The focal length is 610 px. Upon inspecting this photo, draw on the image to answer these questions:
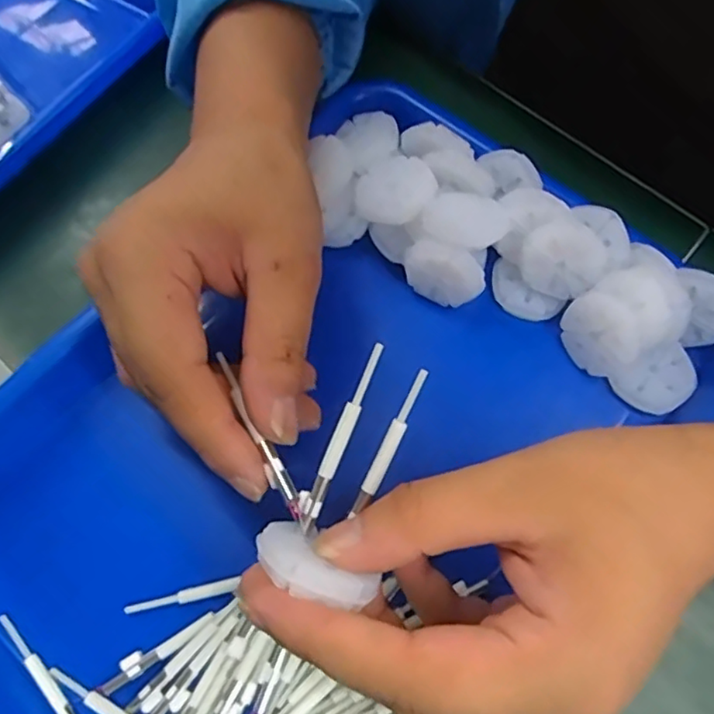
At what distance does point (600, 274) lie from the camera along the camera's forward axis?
27.2 cm

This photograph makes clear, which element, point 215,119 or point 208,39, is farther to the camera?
point 208,39

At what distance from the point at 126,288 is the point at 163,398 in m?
0.04

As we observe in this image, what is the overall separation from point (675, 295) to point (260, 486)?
18.9cm

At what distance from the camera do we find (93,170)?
0.35 meters

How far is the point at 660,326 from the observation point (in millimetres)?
257

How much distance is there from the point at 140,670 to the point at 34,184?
0.842 feet

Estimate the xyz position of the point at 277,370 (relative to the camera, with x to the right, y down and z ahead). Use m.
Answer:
(-0.026, 0.004, 0.202)

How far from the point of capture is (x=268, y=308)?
0.684ft

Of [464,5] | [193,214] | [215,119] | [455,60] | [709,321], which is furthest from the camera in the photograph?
[455,60]

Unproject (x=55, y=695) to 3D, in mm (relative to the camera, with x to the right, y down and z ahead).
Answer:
(-115, 129, 241)

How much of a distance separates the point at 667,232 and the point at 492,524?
0.23m

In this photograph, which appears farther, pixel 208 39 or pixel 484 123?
pixel 484 123

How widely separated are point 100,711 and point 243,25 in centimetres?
28.6

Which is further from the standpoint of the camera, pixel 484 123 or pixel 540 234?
pixel 484 123

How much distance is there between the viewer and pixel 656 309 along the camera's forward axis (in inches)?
10.08

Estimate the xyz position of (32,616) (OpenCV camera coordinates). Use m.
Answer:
(-0.131, 0.105, 0.254)

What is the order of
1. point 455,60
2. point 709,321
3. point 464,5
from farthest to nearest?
point 455,60 → point 464,5 → point 709,321

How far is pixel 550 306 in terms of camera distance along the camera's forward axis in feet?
0.95

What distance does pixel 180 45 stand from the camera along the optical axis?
0.29m

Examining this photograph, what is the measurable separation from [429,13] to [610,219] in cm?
17.5

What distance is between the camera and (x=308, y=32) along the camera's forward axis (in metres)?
0.29

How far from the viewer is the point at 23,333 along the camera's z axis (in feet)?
1.03
